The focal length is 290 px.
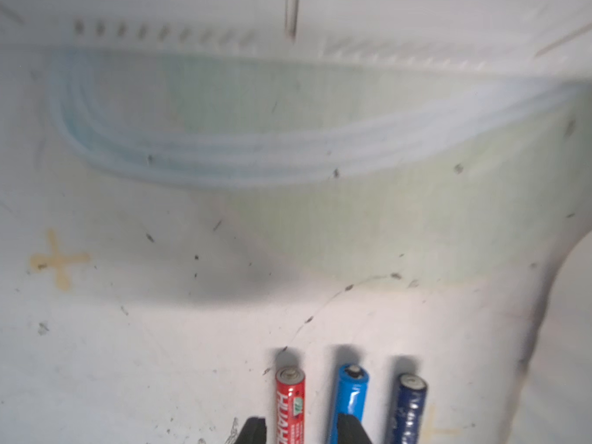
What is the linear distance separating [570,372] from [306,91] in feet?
0.470

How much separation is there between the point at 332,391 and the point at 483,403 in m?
0.077

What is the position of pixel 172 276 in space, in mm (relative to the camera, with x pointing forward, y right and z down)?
(125, -53, 22)

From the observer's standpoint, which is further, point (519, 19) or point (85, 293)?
point (85, 293)

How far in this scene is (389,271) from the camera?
0.127 m

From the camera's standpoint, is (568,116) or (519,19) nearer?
(519,19)

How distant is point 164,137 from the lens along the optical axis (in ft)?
0.386

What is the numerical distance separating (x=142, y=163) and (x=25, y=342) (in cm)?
9.3

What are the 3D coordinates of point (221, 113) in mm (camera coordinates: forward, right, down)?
(117, -28, -38)

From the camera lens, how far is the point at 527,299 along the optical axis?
13.0cm

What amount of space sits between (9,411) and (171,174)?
0.429 ft

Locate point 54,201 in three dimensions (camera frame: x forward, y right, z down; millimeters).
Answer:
(120, -96, -7)

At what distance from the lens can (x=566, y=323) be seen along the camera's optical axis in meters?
0.113

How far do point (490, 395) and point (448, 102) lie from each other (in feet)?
0.429

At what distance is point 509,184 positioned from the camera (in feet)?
0.404

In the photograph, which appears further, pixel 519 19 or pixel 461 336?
pixel 461 336

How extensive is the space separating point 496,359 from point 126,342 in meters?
0.173

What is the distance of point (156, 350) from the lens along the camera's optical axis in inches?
5.10

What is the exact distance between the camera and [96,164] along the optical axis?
119mm

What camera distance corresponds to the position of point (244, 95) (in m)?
0.116

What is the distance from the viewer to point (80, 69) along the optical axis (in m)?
0.114
